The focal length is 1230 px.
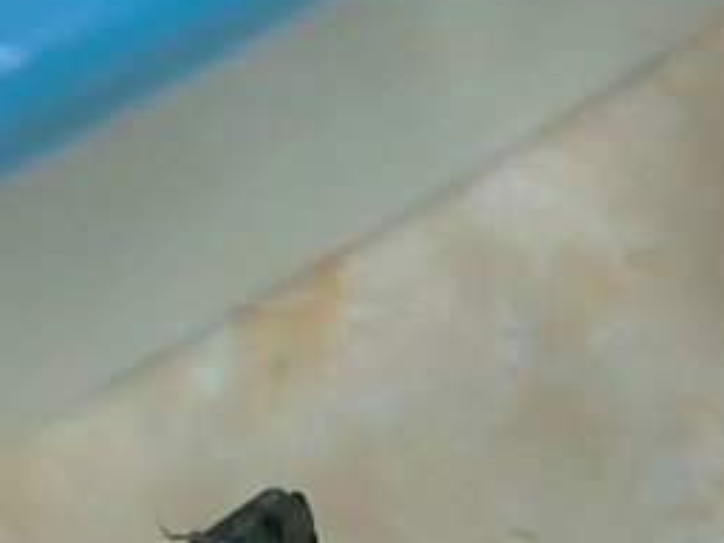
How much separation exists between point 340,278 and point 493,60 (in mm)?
89

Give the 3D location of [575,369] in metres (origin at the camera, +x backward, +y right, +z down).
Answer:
(-0.341, 0.061, 0.028)

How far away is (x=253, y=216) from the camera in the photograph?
0.298m

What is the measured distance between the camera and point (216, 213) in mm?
285

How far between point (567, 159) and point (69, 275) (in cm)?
15.4

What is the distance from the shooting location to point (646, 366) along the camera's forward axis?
0.339m

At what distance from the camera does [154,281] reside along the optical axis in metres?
0.303

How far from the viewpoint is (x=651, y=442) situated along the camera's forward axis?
0.332 meters

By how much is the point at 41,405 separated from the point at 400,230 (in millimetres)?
108

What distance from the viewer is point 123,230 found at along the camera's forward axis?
26.8 cm

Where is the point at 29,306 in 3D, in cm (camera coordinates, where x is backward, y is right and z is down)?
(-27.9, -6.9, 0.8)

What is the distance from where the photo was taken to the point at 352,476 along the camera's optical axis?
1.110ft

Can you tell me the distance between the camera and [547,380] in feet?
1.117

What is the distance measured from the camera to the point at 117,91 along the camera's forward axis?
0.607 ft

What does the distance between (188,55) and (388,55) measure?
0.264 ft

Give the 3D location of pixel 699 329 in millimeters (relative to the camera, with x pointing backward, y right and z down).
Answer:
(-340, 97, 16)
